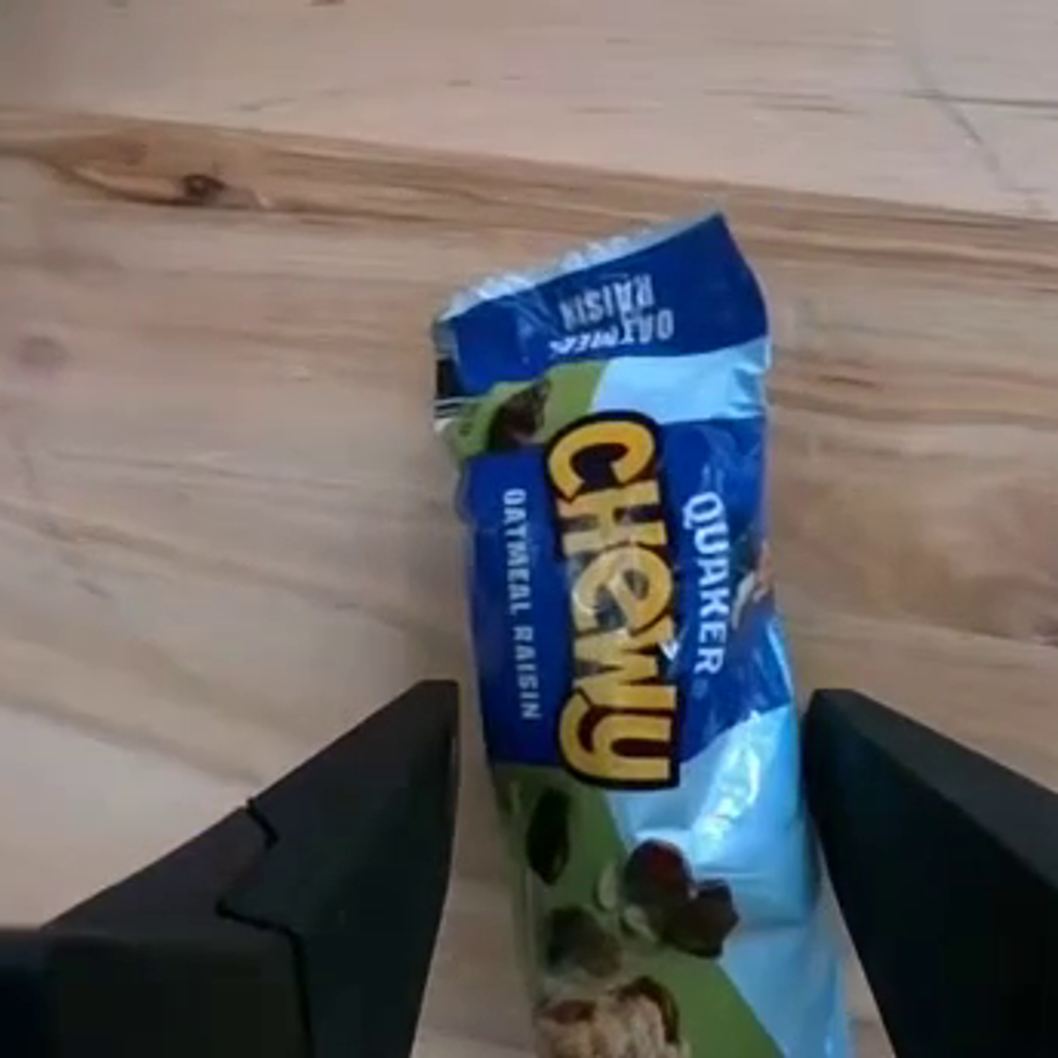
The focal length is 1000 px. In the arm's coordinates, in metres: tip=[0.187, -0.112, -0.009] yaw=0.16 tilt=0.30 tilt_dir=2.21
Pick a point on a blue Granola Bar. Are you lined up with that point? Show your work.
Blue Granola Bar: pixel (632, 665)
Going straight down, the gripper lands at: (657, 738)
Error right in the image ≈ -0.002 m
Error up in the image ≈ 0.011 m
Image right, in the arm's axes = (cos(yaw), sin(yaw)) = (cos(0.16), sin(0.16)) = (0.987, 0.159)
Image up, in the arm's axes = (-sin(yaw), cos(yaw)) = (-0.159, 0.987)
Move = error right × image right + error up × image up = -0.002 × (0.987, 0.159) + 0.011 × (-0.159, 0.987) = (-0.004, 0.011) m
New position = tip + move = (0.187, -0.112) + (-0.004, 0.011) = (0.183, -0.101) m
Length of the move = √((-0.004)² + 0.011²) = 0.012 m
Lined up (within 0.02 m)? 0.012 < 0.02, so yes
